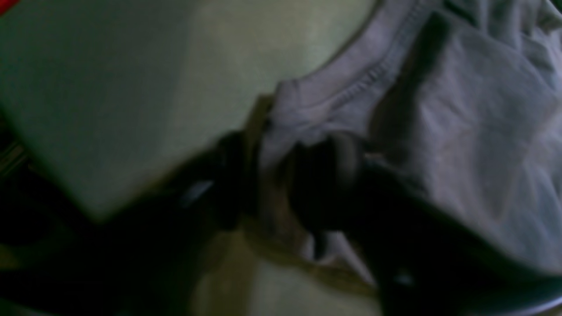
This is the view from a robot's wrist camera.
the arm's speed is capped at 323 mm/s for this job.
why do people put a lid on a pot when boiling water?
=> the lid traps heat so the water boils faster.
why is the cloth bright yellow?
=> it's not yellow, it's greyish
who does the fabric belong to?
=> i can't tell who owns it from the photo.
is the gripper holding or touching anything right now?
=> its dark, blurry fingers look to be right at the grey fabric, but i can't tell if they're gripping it.
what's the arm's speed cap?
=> 323 mm/s
how far apart the spot at pixel [235, 289] and the spot at [131, 87]
=> 110 mm
